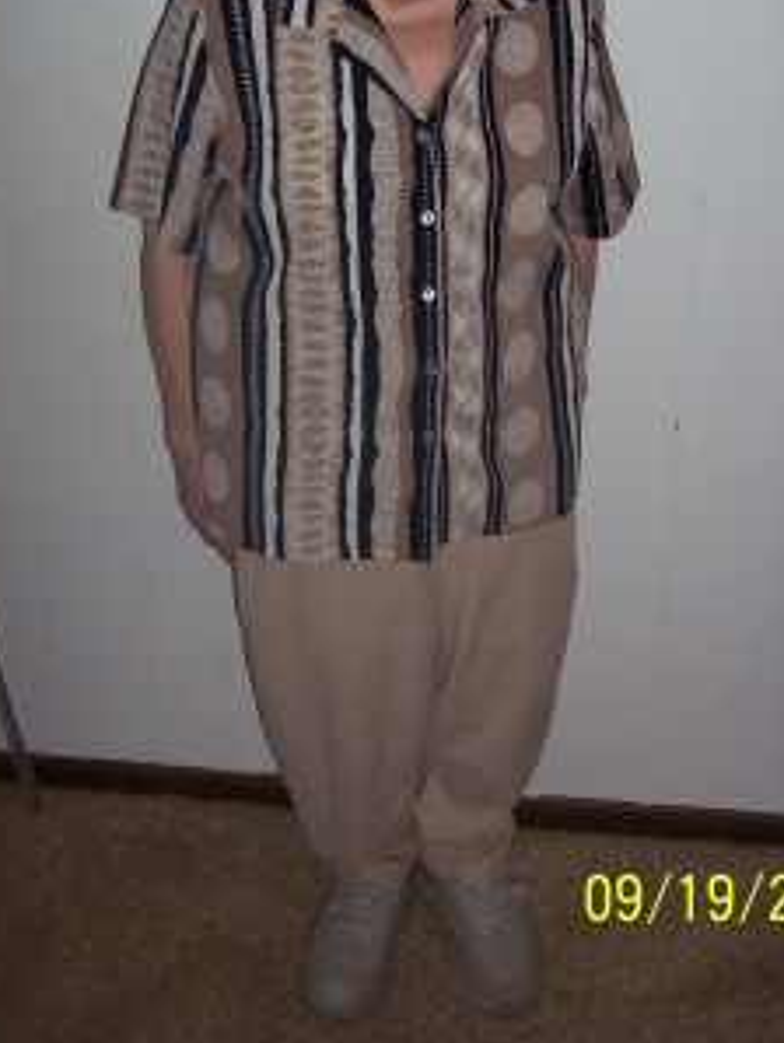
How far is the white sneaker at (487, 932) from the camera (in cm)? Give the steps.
Edges: (423, 868), (494, 1012)
True size across the line of sight ≈ 20.3 cm
Apparent size = √((494 - 423)² + (1012 - 868)²) = 161 px
Focal length ≈ 1660 px
Distance from the camera = focal length × true size / apparent size = 1660 × 20.3 / 161 = 209.3 cm
